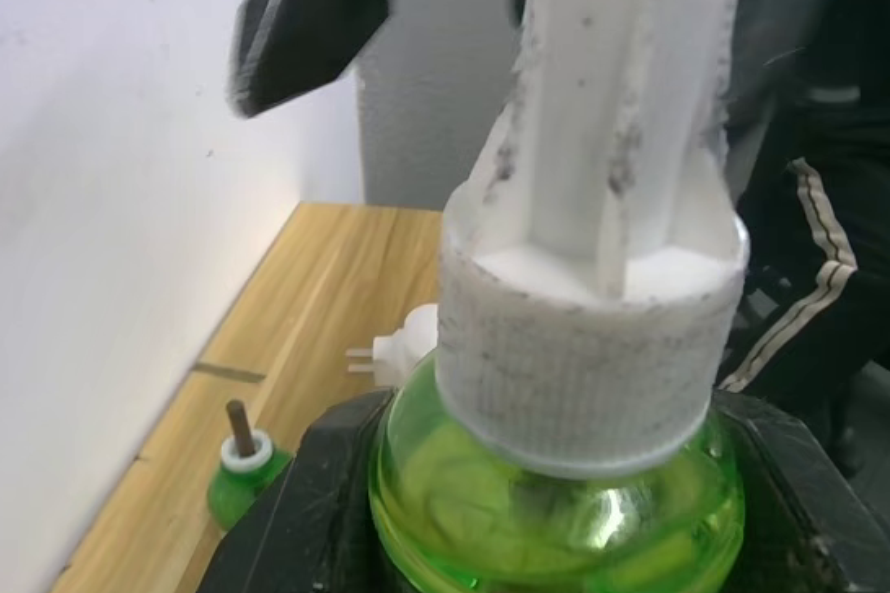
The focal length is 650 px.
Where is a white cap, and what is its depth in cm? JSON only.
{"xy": [545, 243], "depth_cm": 5.4}
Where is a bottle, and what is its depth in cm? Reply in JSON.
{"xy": [556, 496], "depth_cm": 6.0}
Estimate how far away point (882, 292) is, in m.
0.839
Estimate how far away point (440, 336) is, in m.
0.062
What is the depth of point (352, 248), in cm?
50.5
